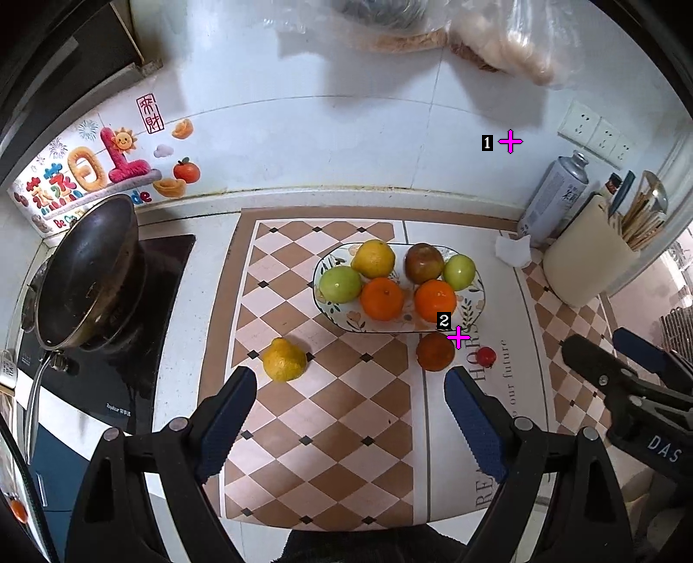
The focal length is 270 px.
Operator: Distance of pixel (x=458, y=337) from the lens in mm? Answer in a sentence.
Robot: The distance from the camera to pixel (x=458, y=337) comes out to 395 millimetres.
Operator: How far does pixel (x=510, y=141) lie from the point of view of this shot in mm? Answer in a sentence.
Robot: Seen from the camera, pixel (x=510, y=141) lies at a depth of 364 millimetres.
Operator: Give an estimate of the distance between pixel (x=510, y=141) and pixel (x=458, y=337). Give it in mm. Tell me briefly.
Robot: The estimated distance from pixel (x=458, y=337) to pixel (x=510, y=141) is 374 millimetres.
